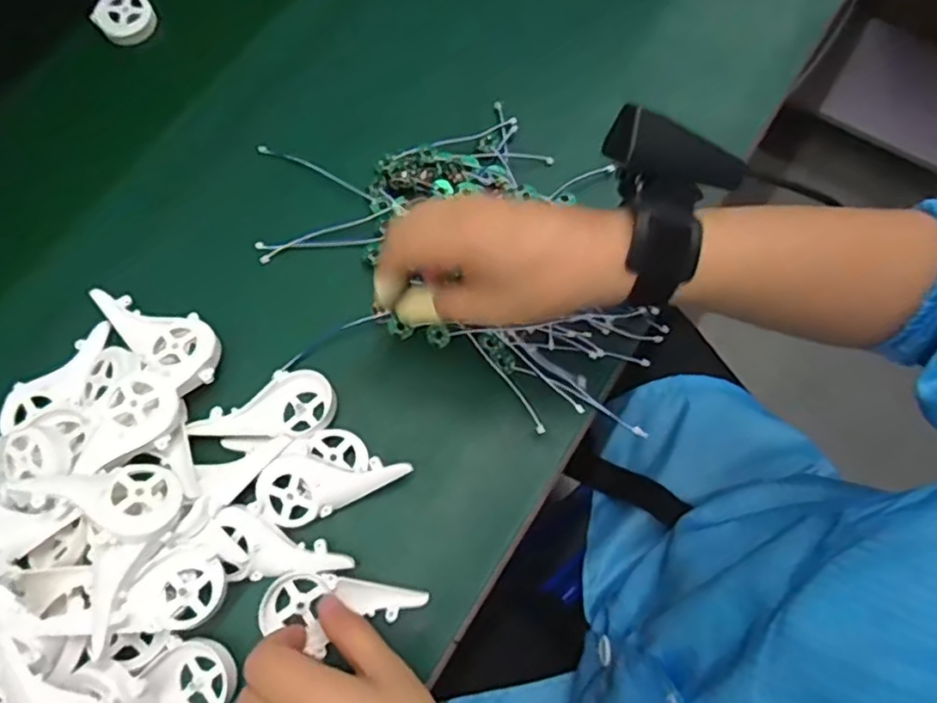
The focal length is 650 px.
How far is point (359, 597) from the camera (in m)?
0.384
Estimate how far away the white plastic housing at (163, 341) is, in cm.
42.9
